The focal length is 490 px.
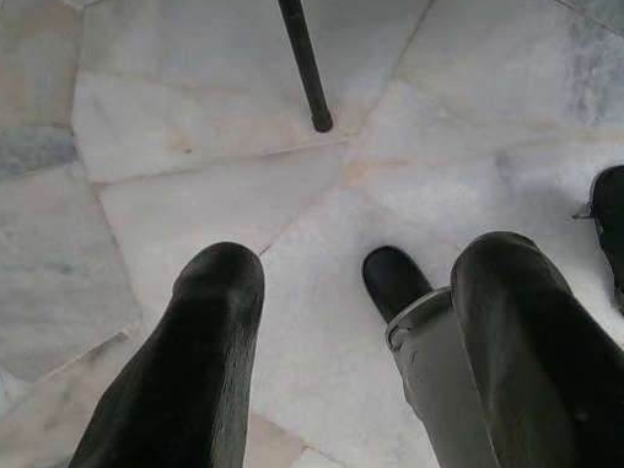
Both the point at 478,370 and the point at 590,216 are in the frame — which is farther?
the point at 590,216

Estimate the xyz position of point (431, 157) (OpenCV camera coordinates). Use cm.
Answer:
(14.7, -9.4, 59.7)

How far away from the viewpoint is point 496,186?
590 mm

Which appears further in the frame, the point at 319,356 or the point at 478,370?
the point at 319,356

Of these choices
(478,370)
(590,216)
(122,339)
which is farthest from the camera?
(122,339)

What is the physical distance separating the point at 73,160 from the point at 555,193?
62.0 centimetres

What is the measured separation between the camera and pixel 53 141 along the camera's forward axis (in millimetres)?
646

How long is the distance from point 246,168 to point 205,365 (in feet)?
1.866

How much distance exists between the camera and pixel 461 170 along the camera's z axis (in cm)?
59.4

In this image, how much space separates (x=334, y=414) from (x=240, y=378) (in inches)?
22.38

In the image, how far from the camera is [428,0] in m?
0.591

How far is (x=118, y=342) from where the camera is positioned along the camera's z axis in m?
0.641

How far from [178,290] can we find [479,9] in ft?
2.043

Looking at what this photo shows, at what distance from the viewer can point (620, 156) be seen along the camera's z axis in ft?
1.877

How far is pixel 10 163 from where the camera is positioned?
65.2 cm

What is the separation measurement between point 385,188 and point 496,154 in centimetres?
14.2

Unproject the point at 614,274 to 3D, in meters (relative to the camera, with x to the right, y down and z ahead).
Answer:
(0.358, 0.048, 0.561)

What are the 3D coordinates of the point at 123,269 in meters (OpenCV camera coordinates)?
(-0.250, 0.047, 0.638)

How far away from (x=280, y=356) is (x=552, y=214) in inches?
15.00

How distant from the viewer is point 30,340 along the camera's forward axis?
654mm

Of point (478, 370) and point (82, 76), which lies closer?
point (478, 370)

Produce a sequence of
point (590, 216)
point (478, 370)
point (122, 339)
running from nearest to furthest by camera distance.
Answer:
1. point (478, 370)
2. point (590, 216)
3. point (122, 339)

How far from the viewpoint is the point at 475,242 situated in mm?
104
